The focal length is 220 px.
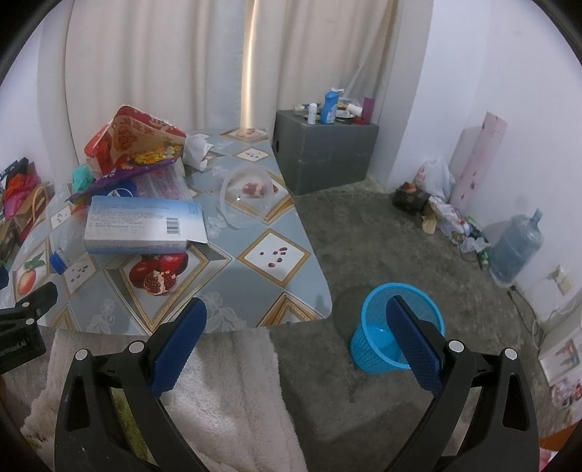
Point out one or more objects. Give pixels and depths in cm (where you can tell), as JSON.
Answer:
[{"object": "water jug", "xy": [516, 247]}, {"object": "grey cabinet", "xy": [323, 153], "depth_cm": 112.2}, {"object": "light blue carton", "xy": [146, 225], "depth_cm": 22.8}, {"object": "blue mesh bin", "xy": [394, 342]}, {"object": "red snack bag", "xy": [134, 139], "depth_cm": 25.8}, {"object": "clear plastic cup", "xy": [248, 192]}]

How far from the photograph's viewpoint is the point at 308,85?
44.14 inches

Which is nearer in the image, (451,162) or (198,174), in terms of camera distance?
(198,174)

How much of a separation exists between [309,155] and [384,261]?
63.3 cm

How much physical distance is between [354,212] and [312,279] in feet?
3.186

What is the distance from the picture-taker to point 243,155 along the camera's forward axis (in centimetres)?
51.2

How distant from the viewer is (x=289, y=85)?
107.3 centimetres

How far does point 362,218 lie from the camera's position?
3.785 ft

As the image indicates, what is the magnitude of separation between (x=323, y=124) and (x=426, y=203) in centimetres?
75.8

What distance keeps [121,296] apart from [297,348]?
0.556m

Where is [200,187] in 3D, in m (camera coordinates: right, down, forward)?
(-0.187, -0.105, 0.403)

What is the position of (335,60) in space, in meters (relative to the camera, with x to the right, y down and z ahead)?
(0.236, -1.113, 1.033)

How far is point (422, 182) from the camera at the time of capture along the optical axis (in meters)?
1.290

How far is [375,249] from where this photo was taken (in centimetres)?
99.9

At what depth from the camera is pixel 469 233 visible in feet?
3.531

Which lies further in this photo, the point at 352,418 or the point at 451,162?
the point at 451,162

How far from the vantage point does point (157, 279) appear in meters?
0.250
